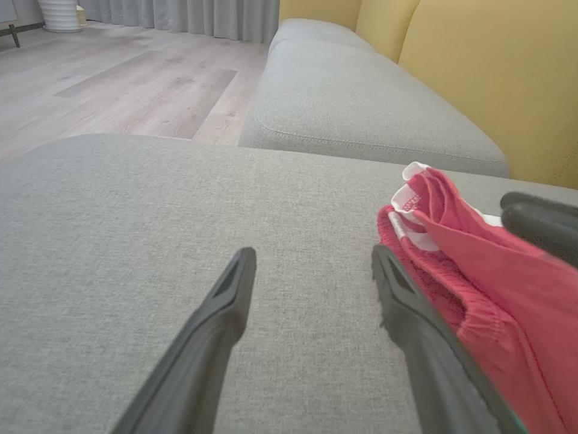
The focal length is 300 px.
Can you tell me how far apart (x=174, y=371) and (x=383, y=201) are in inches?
10.44

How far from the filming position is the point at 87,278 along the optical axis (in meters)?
0.195

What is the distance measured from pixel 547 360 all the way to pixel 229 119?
1.492m

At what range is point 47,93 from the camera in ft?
4.805

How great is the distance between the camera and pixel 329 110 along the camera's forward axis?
58.9 centimetres

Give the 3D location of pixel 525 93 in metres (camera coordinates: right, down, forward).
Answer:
(0.521, -0.273, 0.605)

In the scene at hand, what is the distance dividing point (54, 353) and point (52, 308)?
31mm

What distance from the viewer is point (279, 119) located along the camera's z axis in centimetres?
56.4

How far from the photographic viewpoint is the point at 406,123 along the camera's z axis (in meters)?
0.585

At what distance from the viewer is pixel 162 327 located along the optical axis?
0.562ft

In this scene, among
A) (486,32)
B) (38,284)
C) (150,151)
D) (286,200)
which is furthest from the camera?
(486,32)

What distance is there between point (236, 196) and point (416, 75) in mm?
1192

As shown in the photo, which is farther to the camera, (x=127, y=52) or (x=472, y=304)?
(x=127, y=52)

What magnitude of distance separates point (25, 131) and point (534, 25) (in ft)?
5.341

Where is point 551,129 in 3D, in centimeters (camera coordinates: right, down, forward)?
(51.9, -17.4, 53.7)

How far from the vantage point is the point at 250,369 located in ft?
0.509

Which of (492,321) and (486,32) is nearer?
(492,321)

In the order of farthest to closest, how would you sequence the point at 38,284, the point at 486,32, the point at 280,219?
the point at 486,32 → the point at 280,219 → the point at 38,284

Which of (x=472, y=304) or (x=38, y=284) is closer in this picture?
(x=472, y=304)

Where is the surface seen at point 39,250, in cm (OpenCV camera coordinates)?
(-17.5, 2.4, 21.3)

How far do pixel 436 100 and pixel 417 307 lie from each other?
34.11 inches

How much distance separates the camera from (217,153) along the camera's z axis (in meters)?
0.367

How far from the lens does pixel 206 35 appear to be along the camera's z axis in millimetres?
3312
